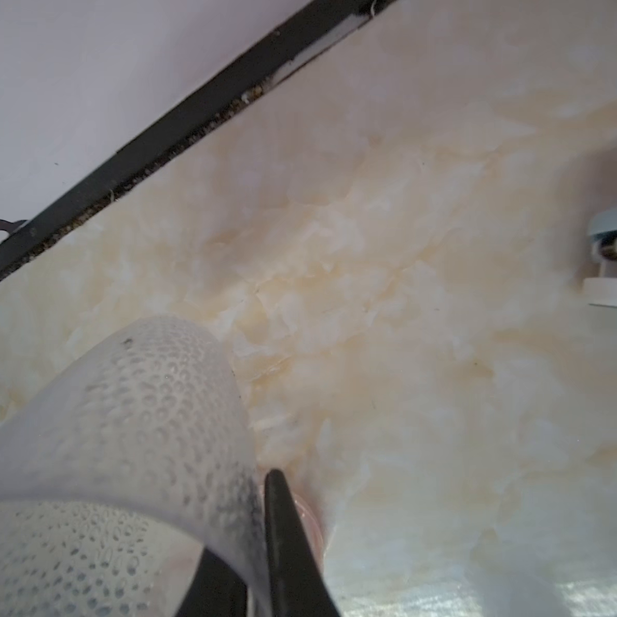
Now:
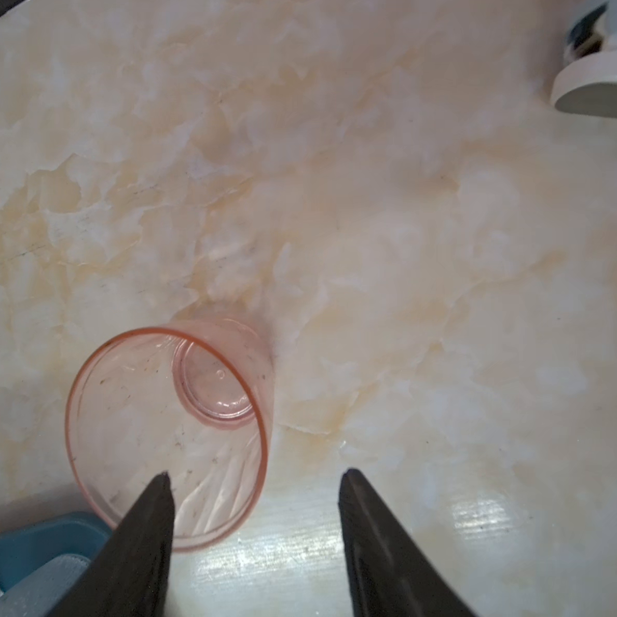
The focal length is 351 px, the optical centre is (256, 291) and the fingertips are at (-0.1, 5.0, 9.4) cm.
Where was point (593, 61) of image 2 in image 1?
out of view
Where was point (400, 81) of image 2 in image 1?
[423, 273]
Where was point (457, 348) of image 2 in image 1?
[514, 537]
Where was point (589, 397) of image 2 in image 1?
out of view
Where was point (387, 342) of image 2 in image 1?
[437, 523]
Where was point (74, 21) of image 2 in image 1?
[136, 226]
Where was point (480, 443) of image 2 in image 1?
out of view
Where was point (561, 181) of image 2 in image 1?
[607, 372]
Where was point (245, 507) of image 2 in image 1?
out of view
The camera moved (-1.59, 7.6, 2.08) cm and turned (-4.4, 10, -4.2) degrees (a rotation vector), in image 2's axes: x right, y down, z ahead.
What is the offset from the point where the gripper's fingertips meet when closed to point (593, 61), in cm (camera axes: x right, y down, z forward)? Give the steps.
Match in image 1: out of view, so can't triangulate
Estimated depth ≈ 13.0 cm
Right of the camera ≈ 12.6 cm
Down from the camera ≈ -8.0 cm
Offset = (right, down, depth) - fingertips = (12.6, -8.0, 13.0) - (-0.1, 5.0, 9.4) = (12.7, -13.0, 3.6) cm
If I closed now, would that point be between the fingertips? no
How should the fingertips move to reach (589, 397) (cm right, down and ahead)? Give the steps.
Match in image 1: out of view, so can't triangulate
Estimated depth ≈ 16.0 cm
Right of the camera ≈ 15.3 cm
Down from the camera ≈ 4.6 cm
Offset = (right, down, depth) - fingertips = (15.3, 4.6, 16.0) - (-0.1, 5.0, 9.4) = (15.4, -0.4, 6.6) cm
If I closed now, would that point be between the fingertips? no
